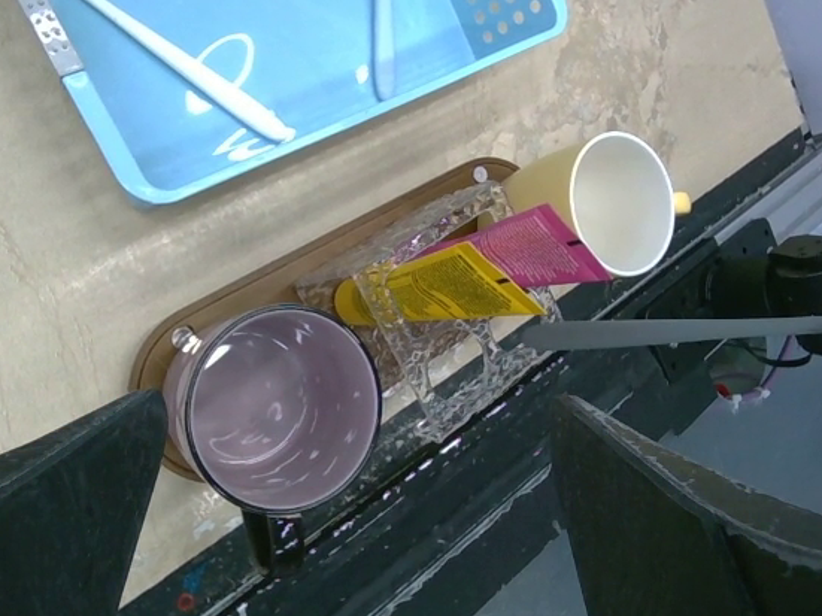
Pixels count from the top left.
how far r the fingers from the tray located at (261, 3)
Give it in centimeters. Tell me briefly.
=> 33.1 cm away.
